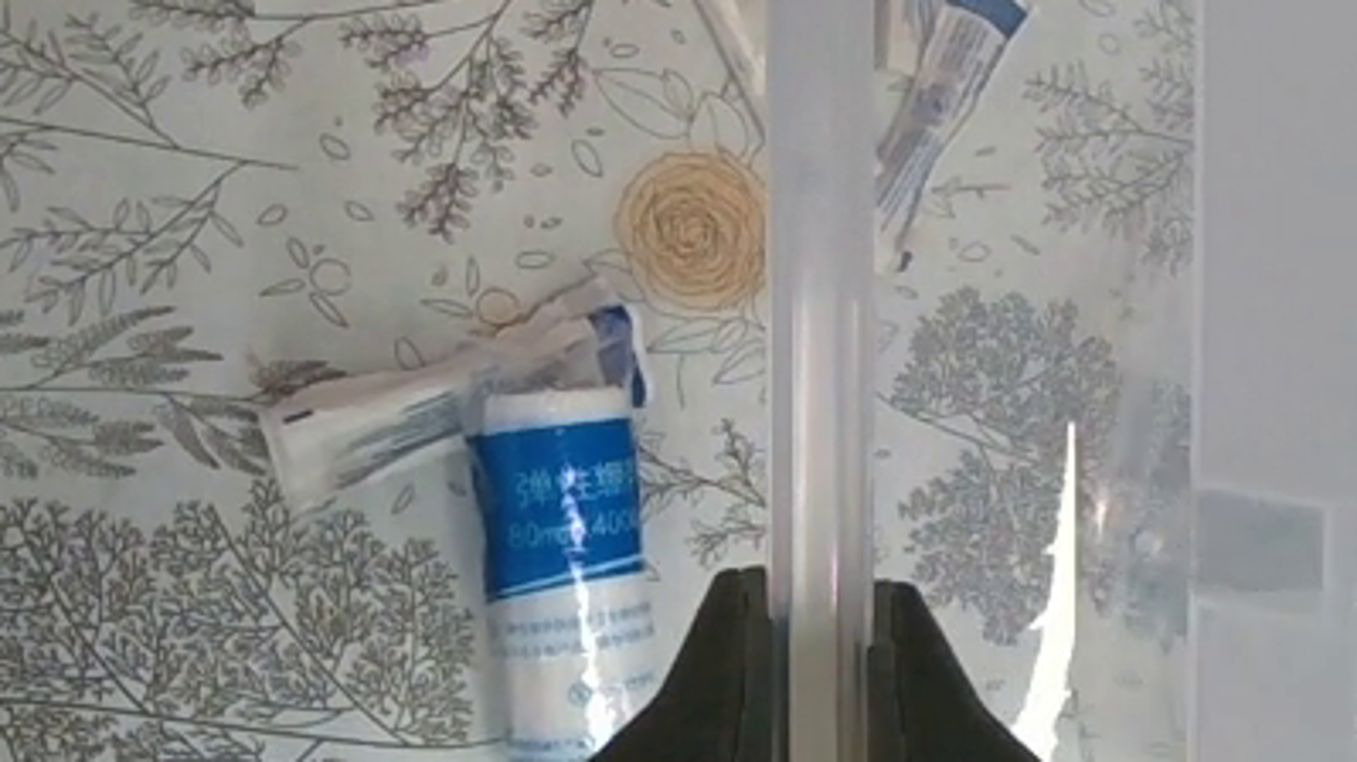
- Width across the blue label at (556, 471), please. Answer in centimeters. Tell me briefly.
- Maybe 3.1 centimetres.
